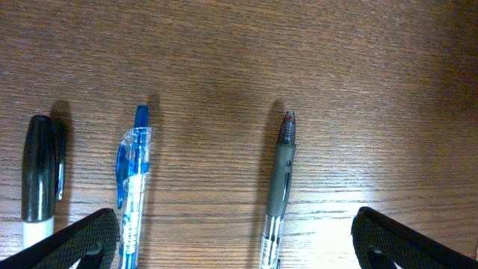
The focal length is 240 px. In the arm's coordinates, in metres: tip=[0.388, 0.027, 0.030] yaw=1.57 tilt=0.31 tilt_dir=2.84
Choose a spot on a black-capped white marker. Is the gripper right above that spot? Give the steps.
Black-capped white marker: at (36, 175)
Going straight down, the gripper lands at: (230, 184)
Offset right in the picture ~ -0.090 m
Offset up in the picture ~ 0.011 m
Picture right, in the arm's axes = (cos(yaw), sin(yaw)) = (cos(1.57), sin(1.57)) = (0.001, 1.000)
Picture up, in the arm's axes = (-sin(yaw), cos(yaw)) = (-1.000, 0.001)
Move = offset right * picture right + offset up * picture up = -0.090 * (0.001, 1.000) + 0.011 * (-1.000, 0.001) = (-0.011, -0.090) m
Target = tip + move = (0.388, 0.027) + (-0.011, -0.090) = (0.377, -0.063) m
Length of the move = sqrt((-0.011)**2 + (-0.090)**2) = 0.091 m
Lined up (within 0.02 m)? 0.091 >= 0.02, so no
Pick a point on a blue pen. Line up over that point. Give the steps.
Blue pen: at (132, 179)
Going straight down, the gripper lands at: (230, 184)
Offset right in the picture ~ -0.049 m
Offset up in the picture ~ 0.008 m
Picture right, in the arm's axes = (cos(yaw), sin(yaw)) = (cos(1.57), sin(1.57)) = (0.001, 1.000)
Picture up, in the arm's axes = (-sin(yaw), cos(yaw)) = (-1.000, 0.001)
Move = offset right * picture right + offset up * picture up = -0.049 * (0.001, 1.000) + 0.008 * (-1.000, 0.001) = (-0.008, -0.049) m
Target = tip + move = (0.388, 0.027) + (-0.008, -0.049) = (0.380, -0.022) m
Length of the move = sqrt((-0.008)**2 + (-0.049)**2) = 0.050 m
Lined up before moving (within 0.02 m)? 0.050 >= 0.02, so no
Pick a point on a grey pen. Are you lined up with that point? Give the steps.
Grey pen: at (281, 175)
Going straight down, the gripper lands at: (230, 184)
Offset right in the picture ~ 0.026 m
Offset up in the picture ~ 0.008 m
Picture right, in the arm's axes = (cos(yaw), sin(yaw)) = (cos(1.57), sin(1.57)) = (0.001, 1.000)
Picture up, in the arm's axes = (-sin(yaw), cos(yaw)) = (-1.000, 0.001)
Move = offset right * picture right + offset up * picture up = 0.026 * (0.001, 1.000) + 0.008 * (-1.000, 0.001) = (-0.008, 0.026) m
Target = tip + move = (0.388, 0.027) + (-0.008, 0.026) = (0.380, 0.053) m
Length of the move = sqrt((-0.008)**2 + 0.026**2) = 0.027 m
Lined up (within 0.02 m)? 0.027 >= 0.02, so no
